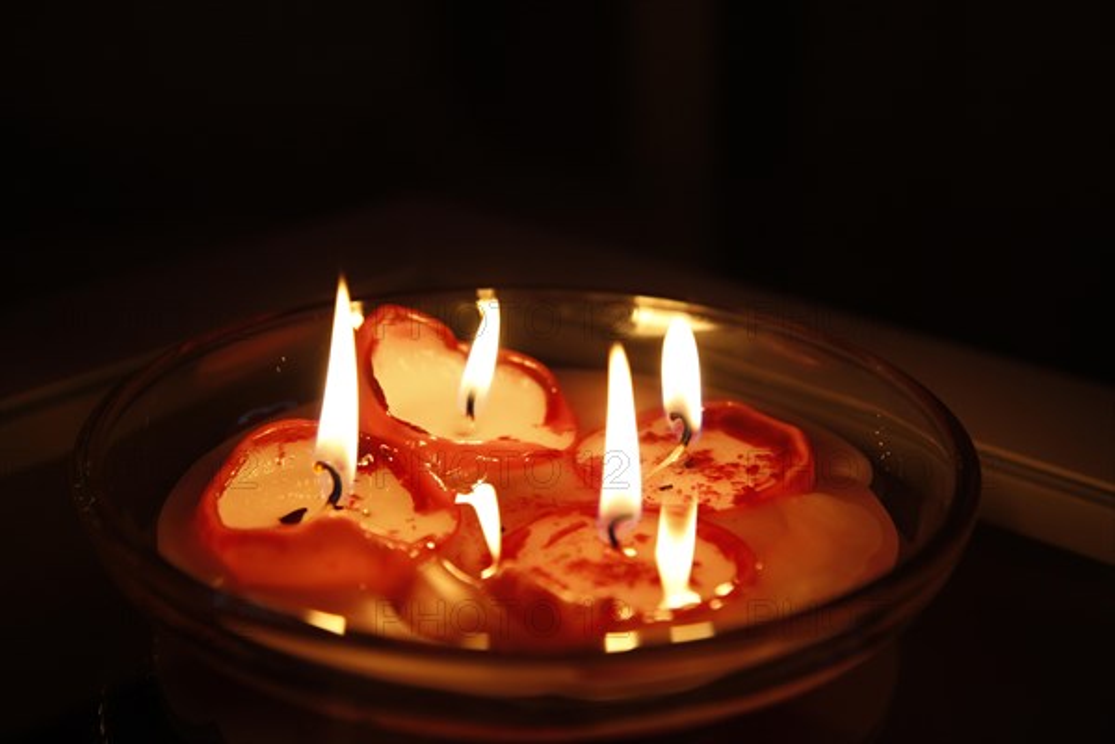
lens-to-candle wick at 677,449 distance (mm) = 358
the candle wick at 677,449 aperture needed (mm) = 2
